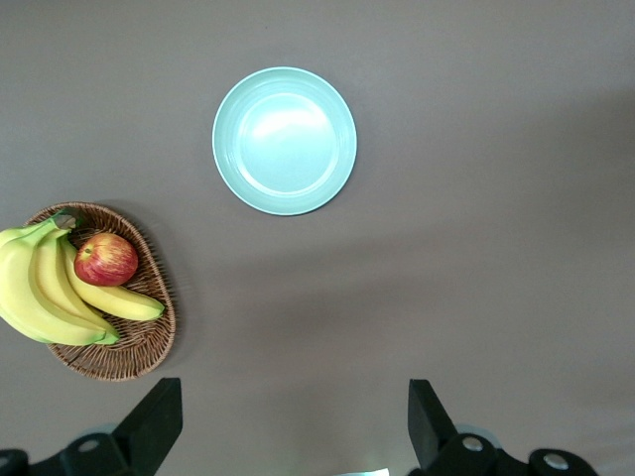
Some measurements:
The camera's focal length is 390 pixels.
| the basket at (139,346) observed depth (cm) | 59.9 |
| the spot at pixel (522,347) depth (cm) | 60.9 |
| range delta the spot at pixel (63,430) minus the spot at pixel (217,161) (cm) | 10.5 |
| 3D distance between the basket at (139,346) and the spot at pixel (140,161) (cm) | 28.6 |
| the spot at pixel (152,259) z distance from camera (cm) | 54.7 |
| camera range to the spot at pixel (188,394) (cm) | 62.3 |
| the spot at pixel (140,161) distance to camera (cm) | 55.0 |
| direct distance the spot at pixel (210,435)–the spot at pixel (63,430) (cm) | 24.3 |
